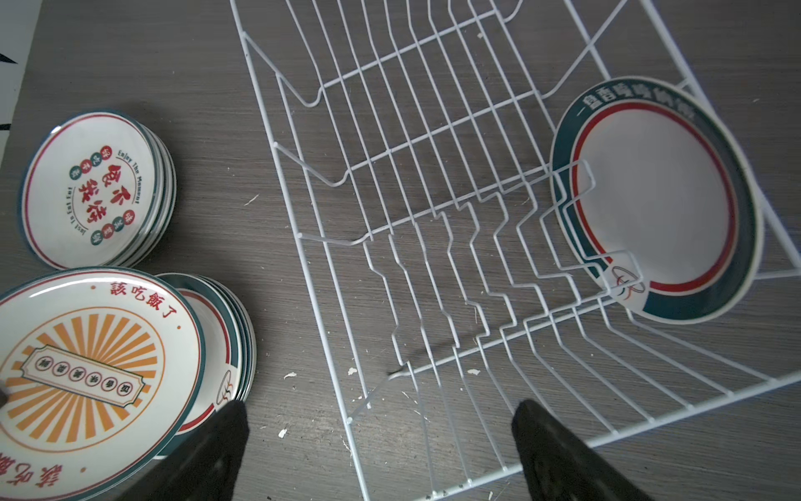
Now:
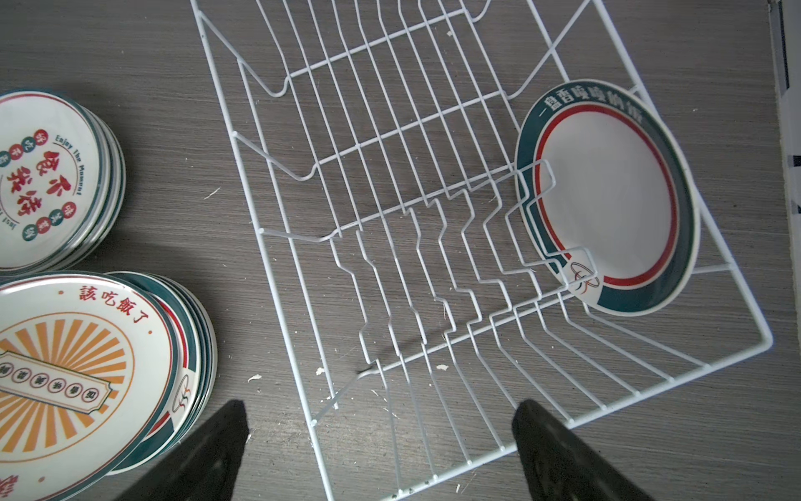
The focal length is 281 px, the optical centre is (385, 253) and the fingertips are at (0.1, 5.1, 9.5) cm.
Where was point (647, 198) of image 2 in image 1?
[701, 199]
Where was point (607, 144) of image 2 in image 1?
[653, 143]
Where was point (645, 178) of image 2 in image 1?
[697, 177]
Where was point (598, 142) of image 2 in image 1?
[644, 141]
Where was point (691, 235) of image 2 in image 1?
[753, 238]
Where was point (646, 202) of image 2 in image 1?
[700, 203]
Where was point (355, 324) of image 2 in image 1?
[385, 326]
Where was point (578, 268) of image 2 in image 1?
[621, 272]
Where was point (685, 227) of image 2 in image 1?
[746, 229]
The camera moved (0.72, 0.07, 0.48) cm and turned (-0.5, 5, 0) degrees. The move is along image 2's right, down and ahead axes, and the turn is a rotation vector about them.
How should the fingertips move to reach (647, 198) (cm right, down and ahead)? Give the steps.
In image 1: (701, 199)
Lens distortion: small
With the camera's turn undone = (701, 199) rotated by (0.5, -5, 0) degrees = (651, 201)
Disparity in x = 651 - 647 = 4 px, too small to triangulate
Depth ≈ 18.6 cm
Right of the camera ≈ 17.4 cm
Down from the camera ≈ -3.4 cm
Offset = (right, down, depth) - fingertips = (17.4, -3.4, 18.6) - (0.1, 5.1, 9.5) = (17.3, -8.5, 9.1) cm
Between the fingers? no
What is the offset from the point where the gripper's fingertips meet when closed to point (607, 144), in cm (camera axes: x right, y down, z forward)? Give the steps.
In image 1: (653, 143)
Lens distortion: small
With the camera's turn undone = (653, 143) rotated by (0.5, -5, 0) degrees = (610, 148)
Disparity in y = 148 - 144 = 4 px, too small to triangulate
Depth ≈ 20.4 cm
Right of the camera ≈ 16.2 cm
Down from the camera ≈ -7.4 cm
Offset = (right, down, depth) - fingertips = (16.2, -7.4, 20.4) - (0.1, 5.1, 9.5) = (16.1, -12.5, 10.9) cm
Between the fingers? no
